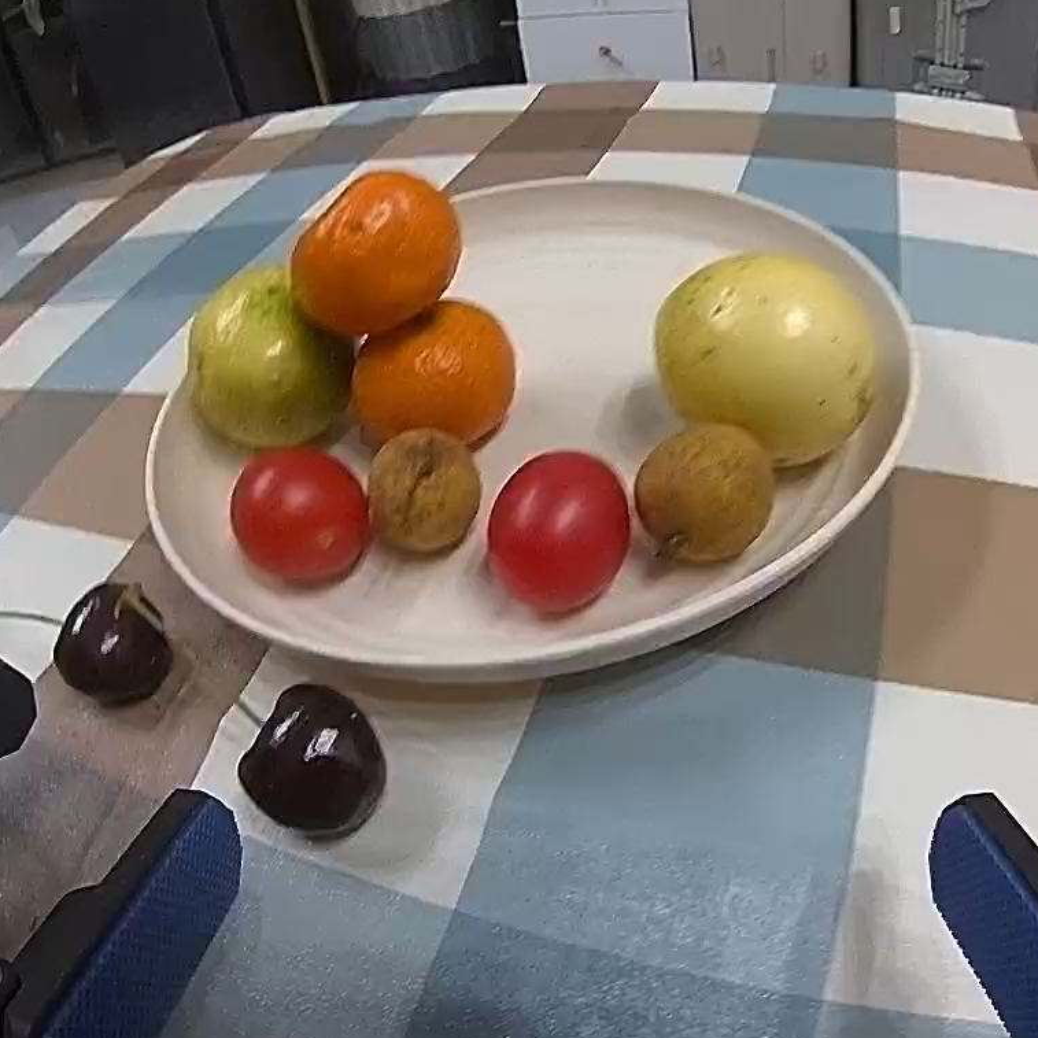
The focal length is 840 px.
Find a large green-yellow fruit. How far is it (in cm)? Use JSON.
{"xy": [763, 340], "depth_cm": 17.7}
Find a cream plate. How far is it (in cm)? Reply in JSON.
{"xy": [580, 261], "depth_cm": 29.0}
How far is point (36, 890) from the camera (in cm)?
15.6
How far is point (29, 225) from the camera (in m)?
2.141
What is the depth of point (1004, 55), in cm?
152.0
